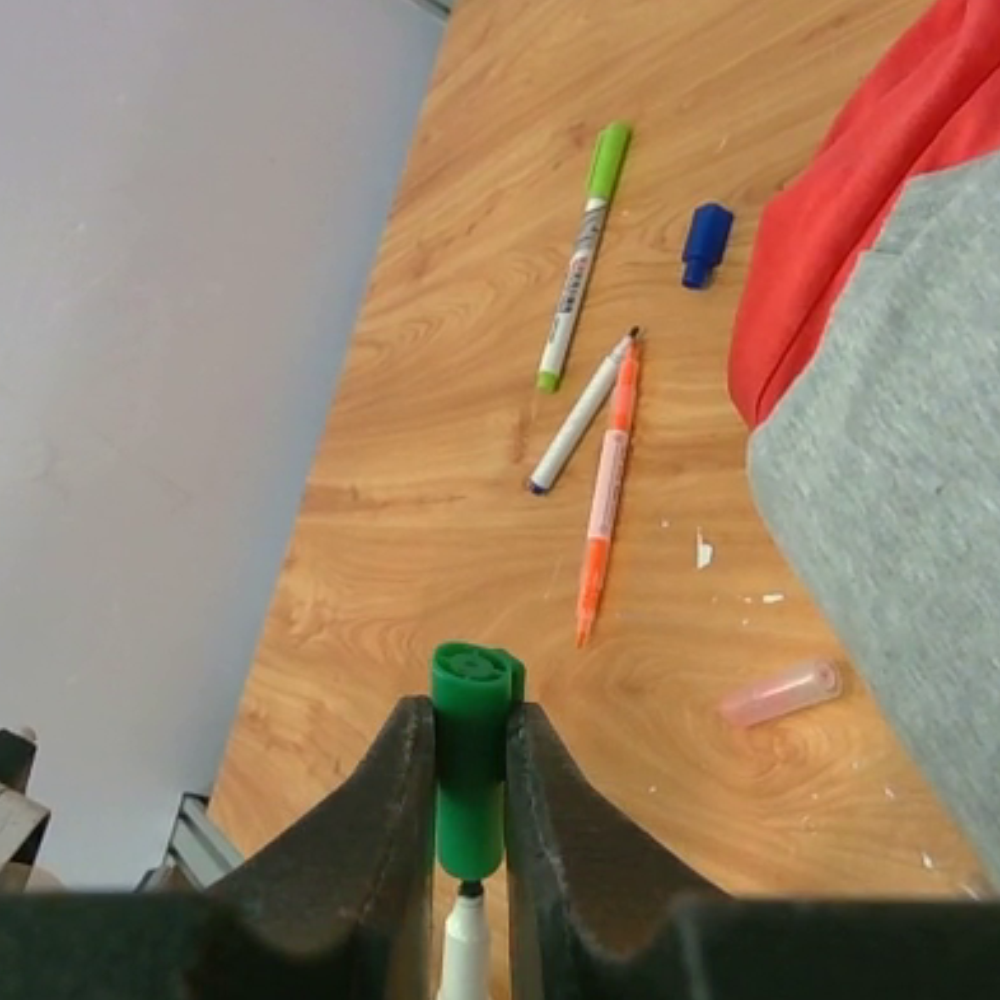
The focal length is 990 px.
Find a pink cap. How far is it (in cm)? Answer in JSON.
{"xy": [807, 685], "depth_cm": 29.0}
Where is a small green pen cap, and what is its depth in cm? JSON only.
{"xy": [474, 680], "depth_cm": 13.6}
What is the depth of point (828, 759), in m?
0.287
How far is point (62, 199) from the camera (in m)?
0.739
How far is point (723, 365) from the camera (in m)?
0.381
